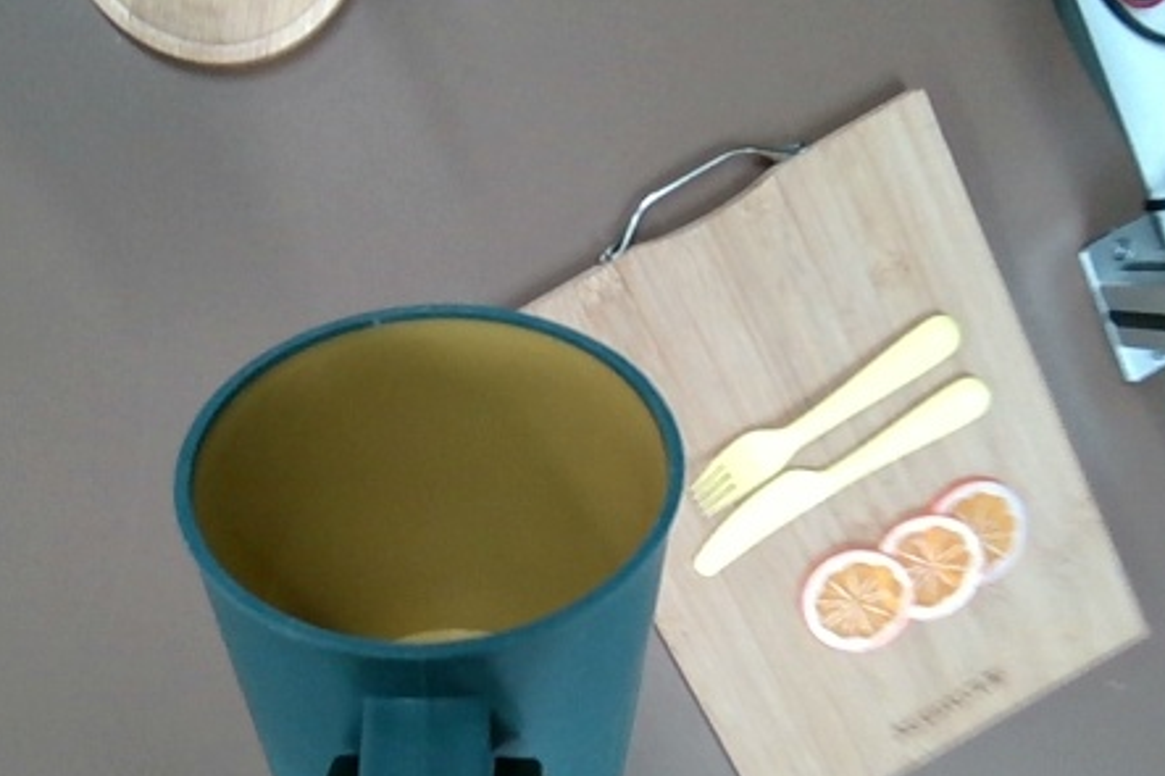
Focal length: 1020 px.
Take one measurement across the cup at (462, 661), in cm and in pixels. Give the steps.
Actual size ≈ 6.8 cm
Opposite edges: (261, 735), (656, 590)
Apparent size = √((656 - 261)² + (735 - 590)²) = 421 px
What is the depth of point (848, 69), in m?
0.50
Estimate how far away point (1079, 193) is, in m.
0.52
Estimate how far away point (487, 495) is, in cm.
20.7
